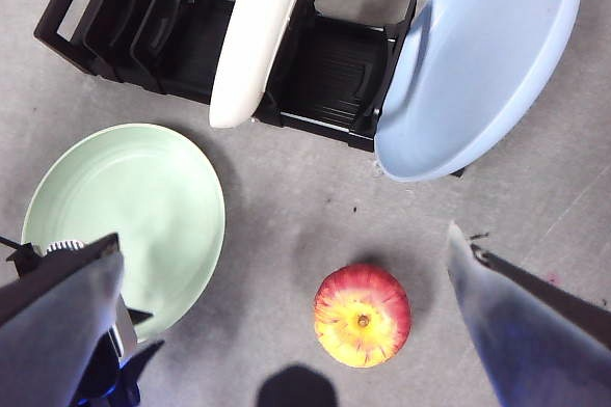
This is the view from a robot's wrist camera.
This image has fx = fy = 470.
**Question:** What is the Euclidean distance from the gripper fingertips to the green plate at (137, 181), in centimetres?
**Answer:** 34.8 cm

